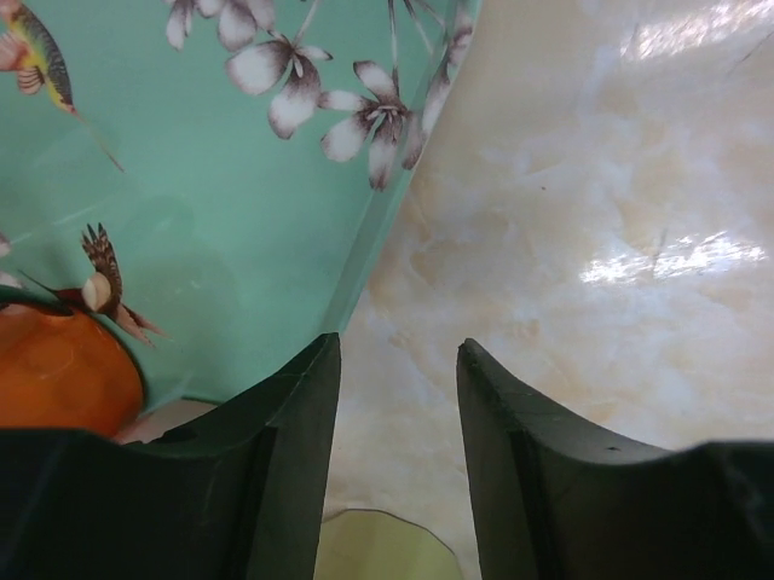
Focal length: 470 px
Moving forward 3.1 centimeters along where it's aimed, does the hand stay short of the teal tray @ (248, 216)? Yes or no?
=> yes
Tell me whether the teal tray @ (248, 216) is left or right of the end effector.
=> left
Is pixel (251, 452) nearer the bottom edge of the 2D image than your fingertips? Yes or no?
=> yes
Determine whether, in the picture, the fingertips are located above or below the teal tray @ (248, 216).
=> below
